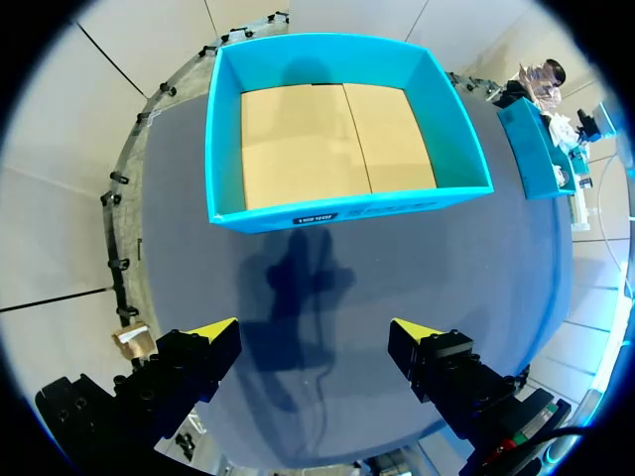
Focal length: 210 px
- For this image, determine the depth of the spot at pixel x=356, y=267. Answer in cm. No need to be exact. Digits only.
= 34
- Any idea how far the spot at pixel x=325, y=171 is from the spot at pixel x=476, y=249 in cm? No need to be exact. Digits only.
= 36
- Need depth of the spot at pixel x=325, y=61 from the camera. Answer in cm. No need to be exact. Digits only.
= 28
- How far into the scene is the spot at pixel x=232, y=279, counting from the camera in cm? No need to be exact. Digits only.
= 33
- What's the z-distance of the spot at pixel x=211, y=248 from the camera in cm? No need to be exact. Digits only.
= 33
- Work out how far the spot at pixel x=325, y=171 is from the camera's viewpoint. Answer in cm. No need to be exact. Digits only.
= 34
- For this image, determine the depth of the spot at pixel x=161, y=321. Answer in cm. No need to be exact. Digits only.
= 31
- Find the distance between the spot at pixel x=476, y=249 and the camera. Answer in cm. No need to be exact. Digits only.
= 36
